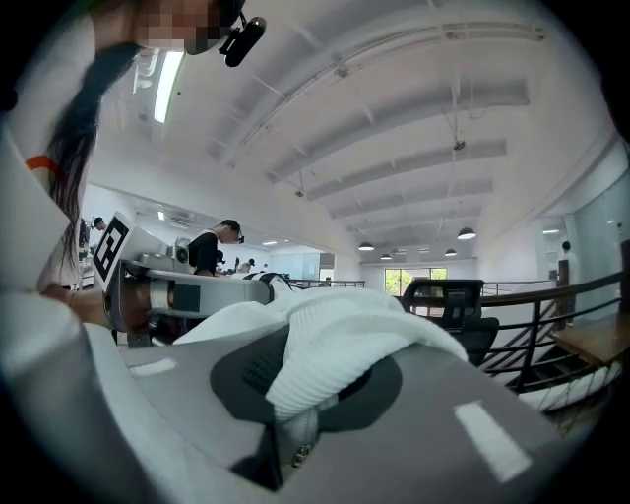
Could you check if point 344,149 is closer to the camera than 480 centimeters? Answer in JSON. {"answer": true}
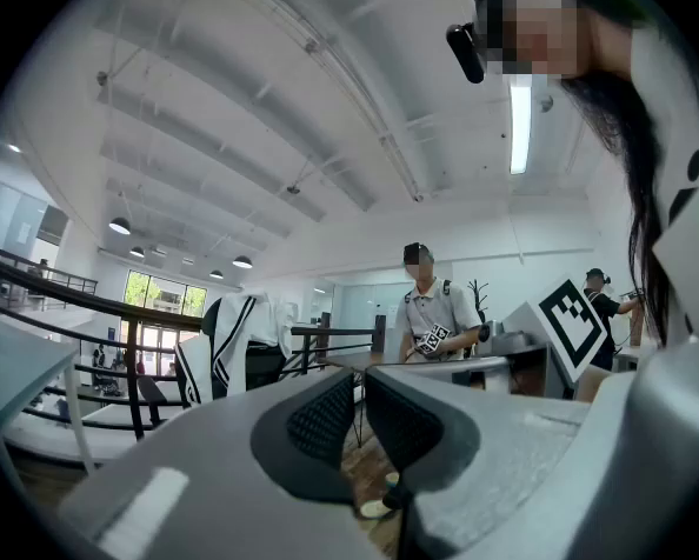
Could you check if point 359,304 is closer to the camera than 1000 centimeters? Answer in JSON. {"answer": true}
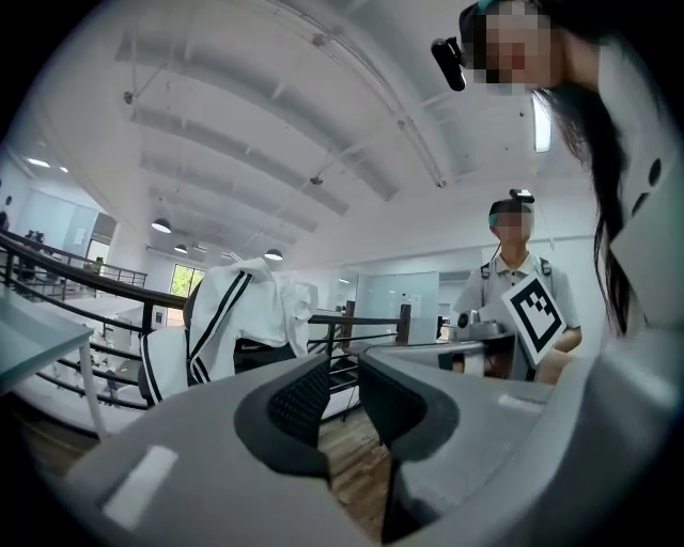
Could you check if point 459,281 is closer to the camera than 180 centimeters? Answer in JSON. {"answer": false}
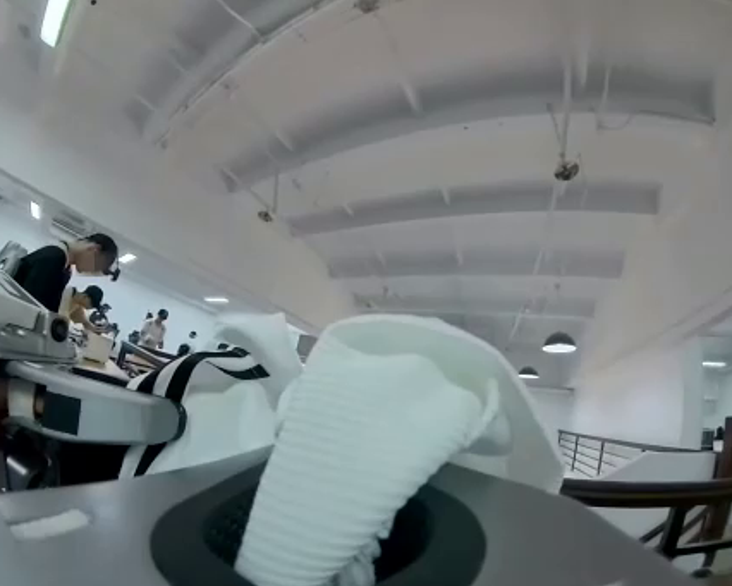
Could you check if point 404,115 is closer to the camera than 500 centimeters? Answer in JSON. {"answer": true}
